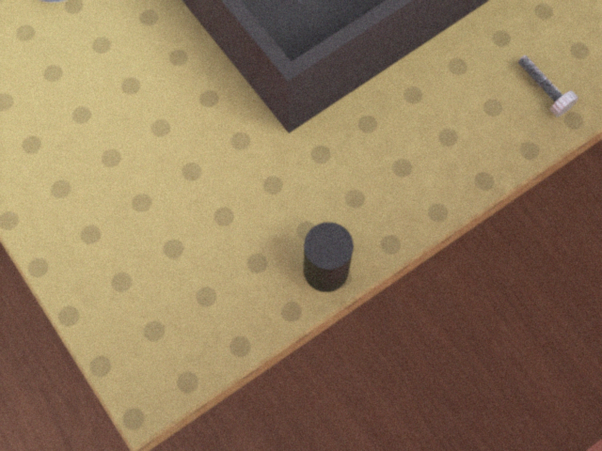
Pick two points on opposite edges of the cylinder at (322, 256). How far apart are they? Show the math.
Real span ≈ 2.8 cm
Edges: (304, 256), (351, 256)
Span in pixels = 351 − 304 = 47 px
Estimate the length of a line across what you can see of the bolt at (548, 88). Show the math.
Real span ≈ 4.9 cm
Edges: (519, 59), (568, 108)
Span in pixels = √((568 − 519)² + (108 − 59)²) = 69 px
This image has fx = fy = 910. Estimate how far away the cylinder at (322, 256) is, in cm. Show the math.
Depth = focal length × real span ÷ span in pixels = 910 × 2.8 ÷ 47 = 54.2 cm
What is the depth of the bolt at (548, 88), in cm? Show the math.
Depth = focal length × real span ÷ span in pixels = 910 × 4.9 ÷ 69 = 64.6 cm
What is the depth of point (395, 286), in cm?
143.5
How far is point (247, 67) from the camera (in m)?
0.610
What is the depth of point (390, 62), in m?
0.634
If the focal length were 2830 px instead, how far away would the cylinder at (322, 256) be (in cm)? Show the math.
Depth = focal length × real span ÷ span in pixels = 2830 × 2.8 ÷ 47 = 168.6 cm
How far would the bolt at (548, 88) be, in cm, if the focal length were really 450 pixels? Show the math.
Depth = focal length × real span ÷ span in pixels = 450 × 4.9 ÷ 69 = 32.0 cm
